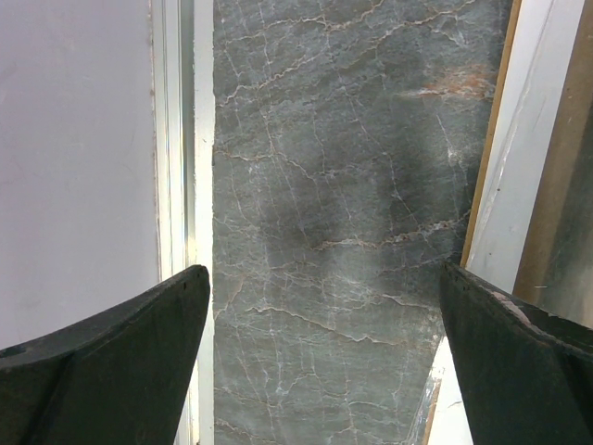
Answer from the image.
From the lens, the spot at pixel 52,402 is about 7 cm away.
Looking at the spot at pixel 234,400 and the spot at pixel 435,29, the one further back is the spot at pixel 234,400.
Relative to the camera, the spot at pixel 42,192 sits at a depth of 21 cm.
